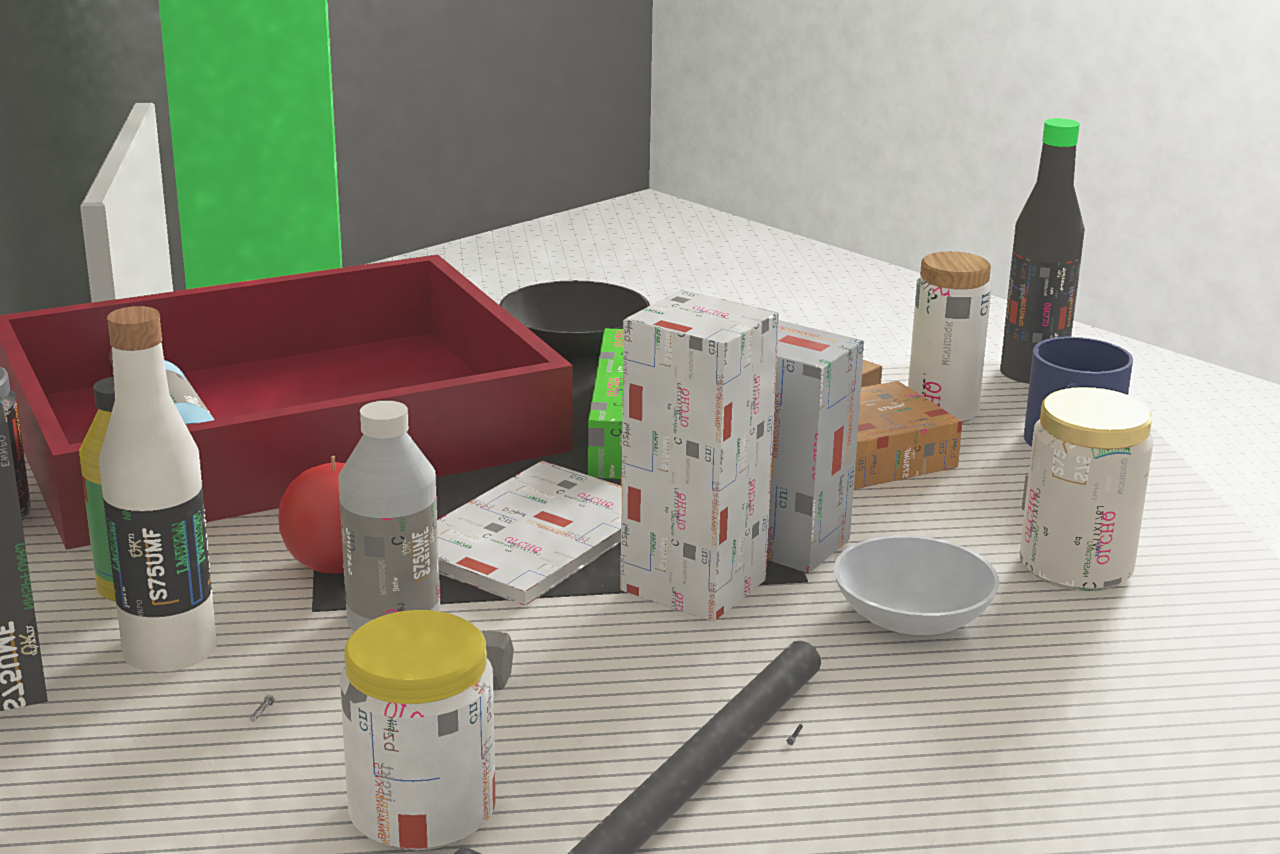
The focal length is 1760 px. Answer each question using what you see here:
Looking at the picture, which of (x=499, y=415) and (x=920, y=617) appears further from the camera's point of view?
(x=499, y=415)

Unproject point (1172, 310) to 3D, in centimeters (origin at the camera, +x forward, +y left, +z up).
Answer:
(394.7, -119.2, 26.1)

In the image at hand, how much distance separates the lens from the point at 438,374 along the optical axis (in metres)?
1.565

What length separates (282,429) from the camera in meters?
1.307

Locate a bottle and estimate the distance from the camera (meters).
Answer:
(388,520), 1.123 meters

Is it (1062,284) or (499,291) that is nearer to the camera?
(1062,284)

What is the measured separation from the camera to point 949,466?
141.2 cm

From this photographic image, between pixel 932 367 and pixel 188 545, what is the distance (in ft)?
2.148

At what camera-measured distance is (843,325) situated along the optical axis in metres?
4.094

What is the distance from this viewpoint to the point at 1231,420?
3630 mm

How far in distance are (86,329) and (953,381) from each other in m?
0.736

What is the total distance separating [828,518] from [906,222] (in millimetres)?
3268

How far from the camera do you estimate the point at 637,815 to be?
0.955m

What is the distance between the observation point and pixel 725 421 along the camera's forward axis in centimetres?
113.0

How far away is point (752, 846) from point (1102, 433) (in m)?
0.398

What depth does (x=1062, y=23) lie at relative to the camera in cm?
394.6

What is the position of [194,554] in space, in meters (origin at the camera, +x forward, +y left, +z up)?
(1.105, 0.279, -0.080)

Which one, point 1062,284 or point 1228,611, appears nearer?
point 1228,611
